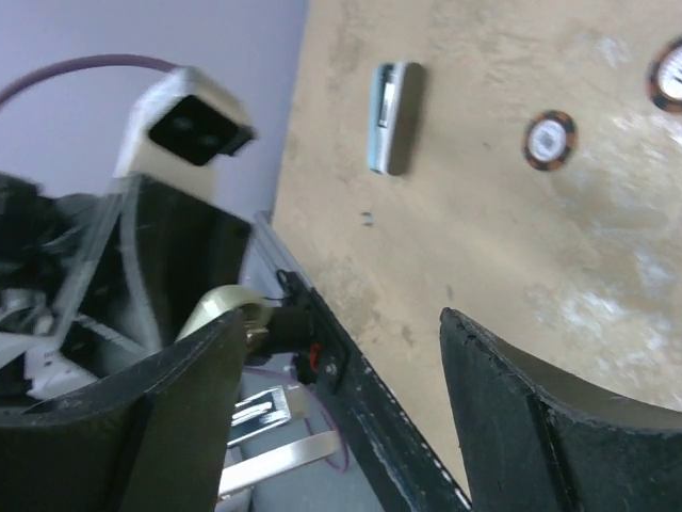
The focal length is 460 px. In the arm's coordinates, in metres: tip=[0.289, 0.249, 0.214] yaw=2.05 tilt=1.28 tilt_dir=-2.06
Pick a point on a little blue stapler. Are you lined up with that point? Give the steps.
Little blue stapler: at (396, 90)
Where the gripper would land if lowered straight down: (675, 328)
Error right in the image ≈ -0.195 m
Error up in the image ≈ 0.205 m
Image right, in the arm's axes = (cos(yaw), sin(yaw)) = (cos(2.05), sin(2.05)) = (-0.461, 0.887)
Image up, in the arm's axes = (-sin(yaw), cos(yaw)) = (-0.887, -0.461)
Move = error right × image right + error up × image up = -0.195 × (-0.461, 0.887) + 0.205 × (-0.887, -0.461) = (-0.092, -0.267) m
New position = tip + move = (0.289, 0.249) + (-0.092, -0.267) = (0.197, -0.018) m
Distance to move = √((-0.092)² + (-0.267)²) = 0.282 m
Lined up (within 0.02 m)? 0.282 ≥ 0.02, so no
